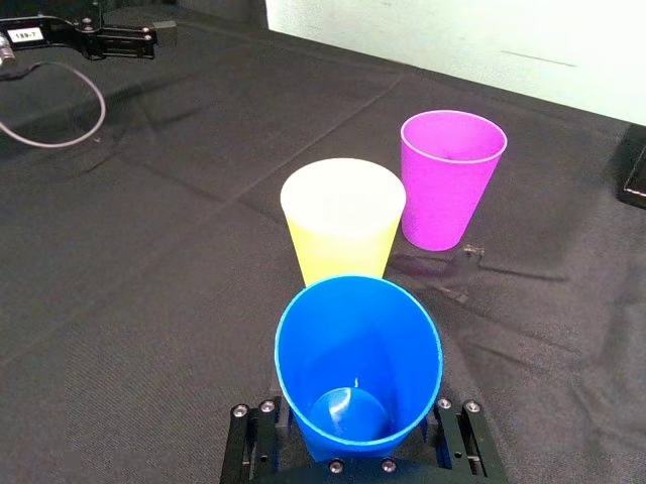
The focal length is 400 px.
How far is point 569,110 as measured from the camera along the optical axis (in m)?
0.43

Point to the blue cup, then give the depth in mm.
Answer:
(356, 366), 187 mm

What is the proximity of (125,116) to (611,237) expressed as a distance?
484 mm

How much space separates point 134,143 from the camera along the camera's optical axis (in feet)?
1.31

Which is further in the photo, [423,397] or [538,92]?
[538,92]

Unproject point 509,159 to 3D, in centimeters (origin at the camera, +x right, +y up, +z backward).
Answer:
(16.9, 8.3, -36.8)

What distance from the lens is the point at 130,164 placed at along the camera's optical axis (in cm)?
37.4

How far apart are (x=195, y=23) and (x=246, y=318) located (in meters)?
0.63

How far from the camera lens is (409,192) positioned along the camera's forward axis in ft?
0.86

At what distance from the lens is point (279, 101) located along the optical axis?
462 millimetres

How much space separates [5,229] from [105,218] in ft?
0.25

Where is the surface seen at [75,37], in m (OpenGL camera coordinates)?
(-0.201, 0.169, -0.315)

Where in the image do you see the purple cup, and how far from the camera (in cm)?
(451,176), 23.1 cm

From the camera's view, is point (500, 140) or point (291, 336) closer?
point (291, 336)

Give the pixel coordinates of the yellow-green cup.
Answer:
(341, 218)

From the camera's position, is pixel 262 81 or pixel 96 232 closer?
pixel 96 232

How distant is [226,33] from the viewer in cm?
63.6

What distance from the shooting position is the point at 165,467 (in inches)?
7.50

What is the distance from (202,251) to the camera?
0.960 feet

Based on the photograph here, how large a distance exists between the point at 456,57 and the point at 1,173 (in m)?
0.73
